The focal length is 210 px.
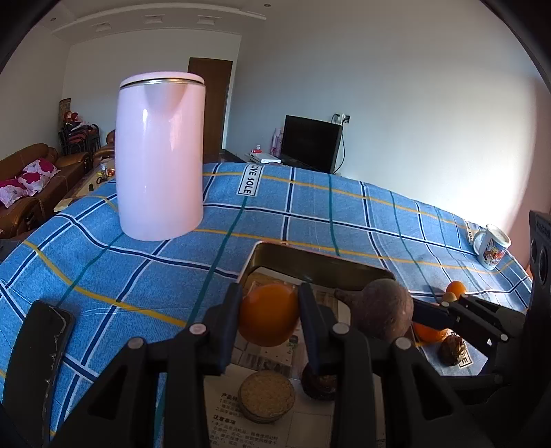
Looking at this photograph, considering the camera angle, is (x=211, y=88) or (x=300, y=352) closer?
(x=300, y=352)

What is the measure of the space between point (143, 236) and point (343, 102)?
187.5 centimetres

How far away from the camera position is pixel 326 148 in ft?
5.098

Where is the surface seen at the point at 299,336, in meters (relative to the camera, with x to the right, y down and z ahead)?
(0.026, 0.089, 0.171)

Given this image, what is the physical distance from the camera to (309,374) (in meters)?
0.122

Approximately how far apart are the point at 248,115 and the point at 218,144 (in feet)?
4.091

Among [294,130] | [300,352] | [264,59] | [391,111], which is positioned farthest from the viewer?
[264,59]

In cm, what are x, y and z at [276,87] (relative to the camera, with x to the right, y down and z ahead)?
(8.4, -194.2, 226.7)

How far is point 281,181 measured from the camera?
1.298 feet

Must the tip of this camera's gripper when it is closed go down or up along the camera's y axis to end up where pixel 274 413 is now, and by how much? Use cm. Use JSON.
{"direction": "down", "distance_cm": 6.7}

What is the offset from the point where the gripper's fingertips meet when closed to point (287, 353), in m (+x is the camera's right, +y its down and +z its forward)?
(0.015, 0.062, 0.024)

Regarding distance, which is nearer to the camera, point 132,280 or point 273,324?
point 273,324

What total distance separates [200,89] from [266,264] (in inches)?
9.10

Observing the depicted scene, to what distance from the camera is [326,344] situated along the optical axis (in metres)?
0.071

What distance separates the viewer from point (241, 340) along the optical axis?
0.522 feet

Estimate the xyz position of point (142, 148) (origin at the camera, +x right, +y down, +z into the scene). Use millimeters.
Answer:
(-147, -101, 196)

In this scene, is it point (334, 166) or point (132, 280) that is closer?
point (132, 280)

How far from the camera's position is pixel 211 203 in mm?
361

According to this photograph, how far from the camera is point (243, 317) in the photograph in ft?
0.342

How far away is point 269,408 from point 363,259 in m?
0.247

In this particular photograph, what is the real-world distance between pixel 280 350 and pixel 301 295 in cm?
8.2

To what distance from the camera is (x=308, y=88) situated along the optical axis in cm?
178.9

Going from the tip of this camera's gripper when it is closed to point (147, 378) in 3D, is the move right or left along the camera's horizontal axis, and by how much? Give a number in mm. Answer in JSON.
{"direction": "left", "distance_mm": 43}

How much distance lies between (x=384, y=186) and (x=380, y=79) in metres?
0.870

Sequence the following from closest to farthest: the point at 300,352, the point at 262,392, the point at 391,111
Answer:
1. the point at 262,392
2. the point at 300,352
3. the point at 391,111

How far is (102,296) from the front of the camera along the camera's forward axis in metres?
0.157

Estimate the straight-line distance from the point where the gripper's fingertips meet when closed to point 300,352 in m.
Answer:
0.074
